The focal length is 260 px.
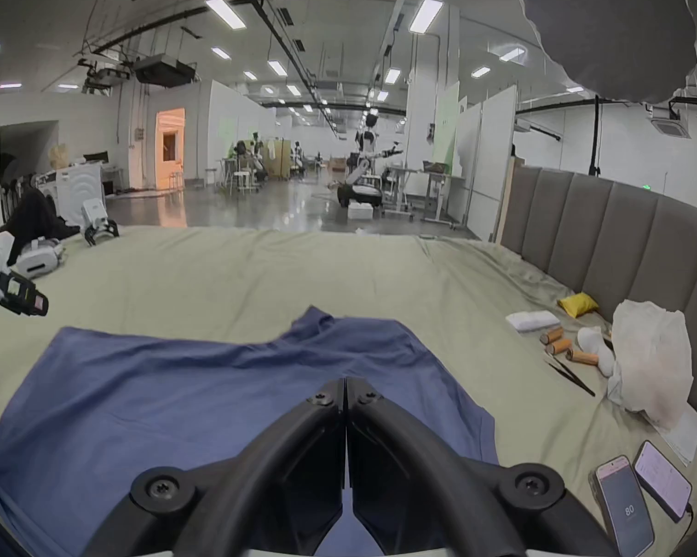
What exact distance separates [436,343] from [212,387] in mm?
339

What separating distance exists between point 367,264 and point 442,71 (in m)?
6.122

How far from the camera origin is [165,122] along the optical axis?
5.098 m

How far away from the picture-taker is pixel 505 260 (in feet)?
2.601

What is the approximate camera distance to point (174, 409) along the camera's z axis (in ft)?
0.790

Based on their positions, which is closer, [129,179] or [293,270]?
[293,270]

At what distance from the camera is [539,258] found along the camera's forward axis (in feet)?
2.389

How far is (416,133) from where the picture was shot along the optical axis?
4.970 metres

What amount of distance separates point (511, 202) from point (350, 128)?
647.8cm

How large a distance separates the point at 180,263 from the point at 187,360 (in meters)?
0.402

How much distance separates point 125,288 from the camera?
45.5cm

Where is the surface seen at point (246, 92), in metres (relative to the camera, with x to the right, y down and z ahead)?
(-2.925, -5.252, 5.800)

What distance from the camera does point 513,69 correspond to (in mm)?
4632

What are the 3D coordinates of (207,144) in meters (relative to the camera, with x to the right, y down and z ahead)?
(-3.552, -3.302, 5.363)

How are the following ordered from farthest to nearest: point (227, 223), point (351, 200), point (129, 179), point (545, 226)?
point (129, 179) > point (351, 200) > point (227, 223) > point (545, 226)

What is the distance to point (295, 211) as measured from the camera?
3728 mm

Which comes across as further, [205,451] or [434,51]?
[434,51]

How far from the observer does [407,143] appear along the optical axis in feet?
16.677

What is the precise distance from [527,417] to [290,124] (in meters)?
7.541

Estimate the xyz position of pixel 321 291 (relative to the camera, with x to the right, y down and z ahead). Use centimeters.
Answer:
(-5.6, 2.7, 54.5)

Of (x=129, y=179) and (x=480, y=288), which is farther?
(x=129, y=179)

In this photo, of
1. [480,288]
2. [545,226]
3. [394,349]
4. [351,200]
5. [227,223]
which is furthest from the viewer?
[351,200]

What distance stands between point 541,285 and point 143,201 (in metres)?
6.307
